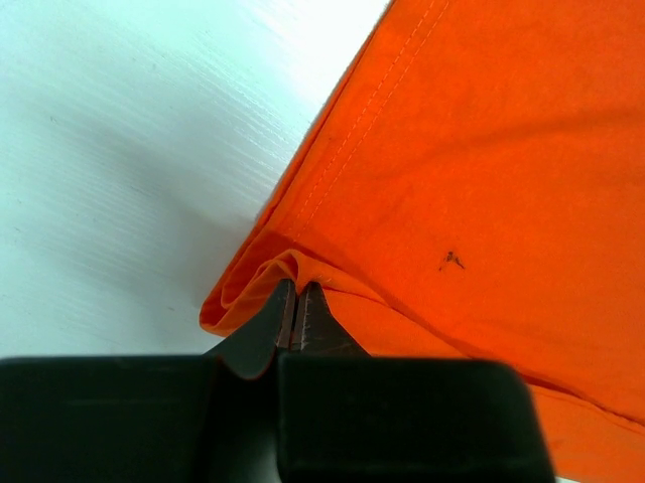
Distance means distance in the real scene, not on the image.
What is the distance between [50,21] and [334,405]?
0.17 m

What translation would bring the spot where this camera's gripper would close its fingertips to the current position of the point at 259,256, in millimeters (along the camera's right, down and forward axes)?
(-21, -12, 37)

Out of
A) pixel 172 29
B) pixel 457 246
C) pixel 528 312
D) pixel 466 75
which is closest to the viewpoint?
pixel 172 29

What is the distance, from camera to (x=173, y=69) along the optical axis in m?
0.15

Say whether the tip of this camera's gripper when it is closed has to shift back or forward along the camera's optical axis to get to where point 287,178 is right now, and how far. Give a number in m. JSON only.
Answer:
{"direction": "forward", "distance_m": 0.024}

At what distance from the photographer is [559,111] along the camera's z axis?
0.605ft

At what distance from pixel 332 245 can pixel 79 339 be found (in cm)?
13.1

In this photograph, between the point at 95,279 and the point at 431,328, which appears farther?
the point at 431,328

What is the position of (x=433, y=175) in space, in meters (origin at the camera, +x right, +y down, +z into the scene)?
(0.057, -0.034, 0.191)

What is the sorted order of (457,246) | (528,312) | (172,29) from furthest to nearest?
(528,312) → (457,246) → (172,29)

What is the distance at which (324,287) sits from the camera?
0.19m

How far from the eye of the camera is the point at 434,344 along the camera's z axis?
228 mm

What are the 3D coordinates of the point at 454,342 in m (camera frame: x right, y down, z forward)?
(0.083, 0.058, 0.236)

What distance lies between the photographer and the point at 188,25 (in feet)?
0.47

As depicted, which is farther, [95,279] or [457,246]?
[457,246]

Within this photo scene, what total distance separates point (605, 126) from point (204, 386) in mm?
229

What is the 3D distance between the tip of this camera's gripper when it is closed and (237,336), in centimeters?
5.9

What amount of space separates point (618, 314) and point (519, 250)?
9.4 cm

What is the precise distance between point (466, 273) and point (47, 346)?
216 millimetres

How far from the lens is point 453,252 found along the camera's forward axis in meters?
0.21

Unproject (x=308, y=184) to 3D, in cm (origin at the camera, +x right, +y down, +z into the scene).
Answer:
(-0.3, -2.7, 17.7)

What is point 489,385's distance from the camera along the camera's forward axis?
3.2cm

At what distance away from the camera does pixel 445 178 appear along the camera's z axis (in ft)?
0.63

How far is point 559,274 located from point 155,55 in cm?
23.4

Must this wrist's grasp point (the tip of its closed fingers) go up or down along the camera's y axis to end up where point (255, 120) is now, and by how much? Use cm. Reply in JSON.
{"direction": "up", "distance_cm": 6.8}

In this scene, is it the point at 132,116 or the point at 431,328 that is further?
the point at 431,328

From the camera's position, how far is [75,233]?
0.549 ft
